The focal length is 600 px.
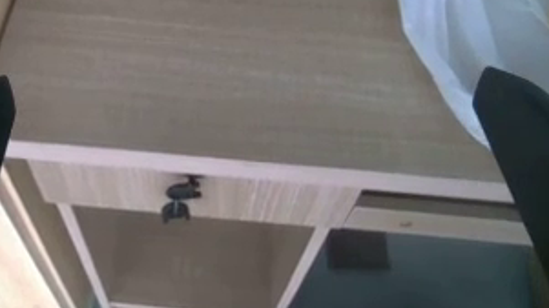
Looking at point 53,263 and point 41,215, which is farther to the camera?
point 53,263

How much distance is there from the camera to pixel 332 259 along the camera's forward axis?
1.194 m

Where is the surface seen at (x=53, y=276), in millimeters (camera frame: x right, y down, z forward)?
(-301, 167, 795)

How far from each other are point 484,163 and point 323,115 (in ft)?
0.405

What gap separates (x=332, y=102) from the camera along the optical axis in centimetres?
48.8

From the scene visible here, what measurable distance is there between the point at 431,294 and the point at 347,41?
0.784 meters

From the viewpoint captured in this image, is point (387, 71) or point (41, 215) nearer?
point (387, 71)

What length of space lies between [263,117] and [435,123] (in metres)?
0.135

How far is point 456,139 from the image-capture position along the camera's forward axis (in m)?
0.488

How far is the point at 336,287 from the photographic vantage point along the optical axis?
1166mm

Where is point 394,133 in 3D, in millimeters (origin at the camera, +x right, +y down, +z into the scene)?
(89, -16, 482)

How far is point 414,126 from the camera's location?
1.603 feet

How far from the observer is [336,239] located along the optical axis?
1.216 m

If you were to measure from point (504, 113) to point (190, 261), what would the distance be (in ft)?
3.051

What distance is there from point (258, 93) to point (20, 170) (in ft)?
0.828

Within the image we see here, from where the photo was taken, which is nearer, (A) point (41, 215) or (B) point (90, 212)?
(A) point (41, 215)

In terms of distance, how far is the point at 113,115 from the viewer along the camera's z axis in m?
0.451

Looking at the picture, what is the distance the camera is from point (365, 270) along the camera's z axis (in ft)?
3.907

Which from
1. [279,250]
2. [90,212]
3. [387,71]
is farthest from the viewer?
[279,250]

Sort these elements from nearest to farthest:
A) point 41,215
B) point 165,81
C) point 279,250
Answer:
point 165,81, point 41,215, point 279,250

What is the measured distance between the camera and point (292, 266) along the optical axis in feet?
2.575

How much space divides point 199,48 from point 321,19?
11.3 cm

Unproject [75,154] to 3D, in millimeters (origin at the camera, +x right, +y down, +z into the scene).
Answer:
(-151, 1, 440)
